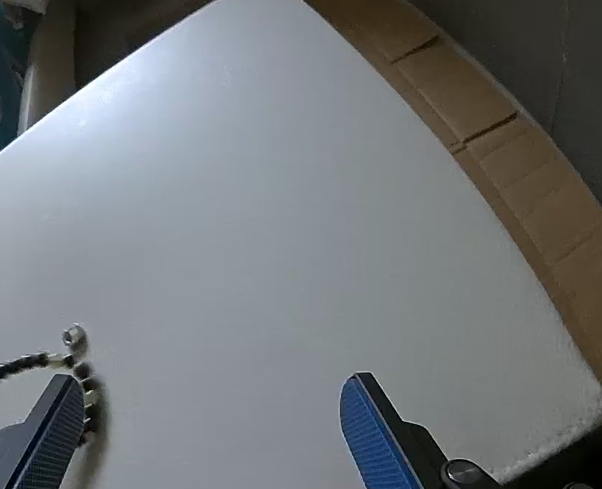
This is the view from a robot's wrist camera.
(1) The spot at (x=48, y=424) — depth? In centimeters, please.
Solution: About 8 cm
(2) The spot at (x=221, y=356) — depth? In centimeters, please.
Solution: About 18 cm
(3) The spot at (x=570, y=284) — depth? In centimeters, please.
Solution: About 55 cm
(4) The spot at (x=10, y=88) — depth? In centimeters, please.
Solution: About 72 cm
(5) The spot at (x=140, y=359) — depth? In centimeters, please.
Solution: About 20 cm
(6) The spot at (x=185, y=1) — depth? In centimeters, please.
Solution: About 123 cm
